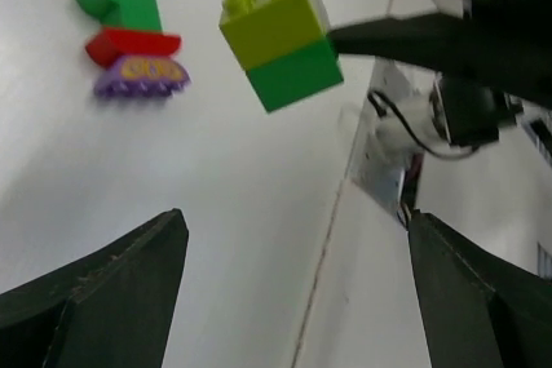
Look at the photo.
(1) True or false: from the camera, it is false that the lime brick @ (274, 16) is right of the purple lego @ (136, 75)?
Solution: False
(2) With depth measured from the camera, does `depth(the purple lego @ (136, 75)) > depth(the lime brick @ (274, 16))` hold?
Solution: Yes
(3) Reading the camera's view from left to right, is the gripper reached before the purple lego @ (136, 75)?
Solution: No
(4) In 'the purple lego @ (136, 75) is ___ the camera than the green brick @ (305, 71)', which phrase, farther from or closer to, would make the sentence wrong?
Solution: Closer to
